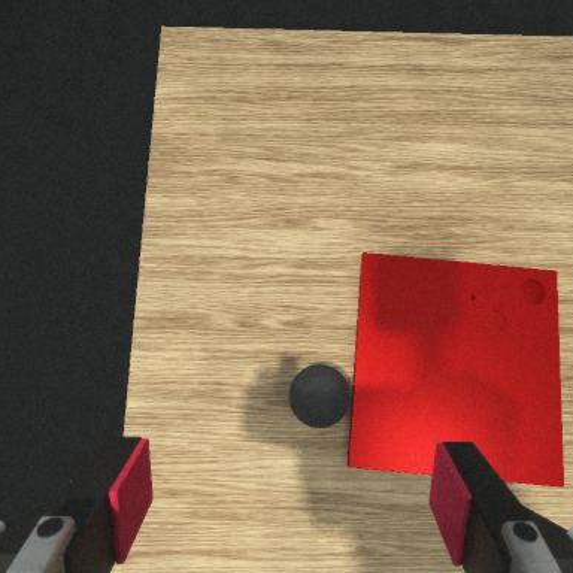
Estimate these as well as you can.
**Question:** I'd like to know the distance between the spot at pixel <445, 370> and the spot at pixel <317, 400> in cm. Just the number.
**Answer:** 13.7

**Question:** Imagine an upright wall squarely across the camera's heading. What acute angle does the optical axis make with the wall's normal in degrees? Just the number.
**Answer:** 78

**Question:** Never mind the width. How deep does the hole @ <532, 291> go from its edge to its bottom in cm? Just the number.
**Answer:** 1.0

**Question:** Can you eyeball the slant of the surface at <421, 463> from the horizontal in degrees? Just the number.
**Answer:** 0

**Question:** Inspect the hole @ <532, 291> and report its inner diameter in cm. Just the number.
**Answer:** 2.7

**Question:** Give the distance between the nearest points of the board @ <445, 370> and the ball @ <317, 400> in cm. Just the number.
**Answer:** 0.9

